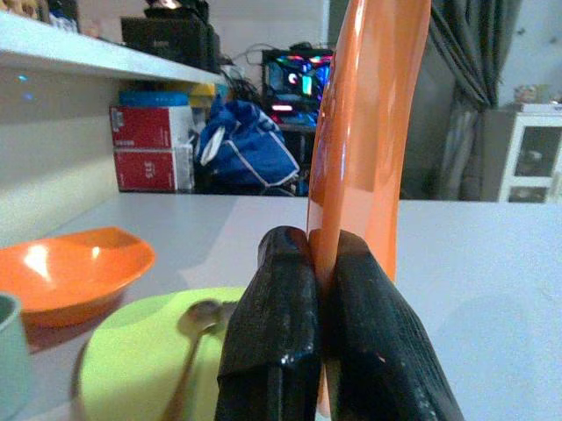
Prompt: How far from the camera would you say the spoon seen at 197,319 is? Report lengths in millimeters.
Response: About 366 millimeters from the camera.

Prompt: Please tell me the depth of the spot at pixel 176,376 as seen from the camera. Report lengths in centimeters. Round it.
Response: Maybe 30 centimeters.

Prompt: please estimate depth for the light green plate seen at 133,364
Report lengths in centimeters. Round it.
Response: About 31 centimeters from the camera.

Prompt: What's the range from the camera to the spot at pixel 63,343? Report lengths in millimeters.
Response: 338 millimeters from the camera.

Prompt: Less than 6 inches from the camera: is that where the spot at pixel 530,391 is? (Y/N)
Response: N

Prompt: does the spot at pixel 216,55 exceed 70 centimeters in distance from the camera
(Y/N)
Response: Y

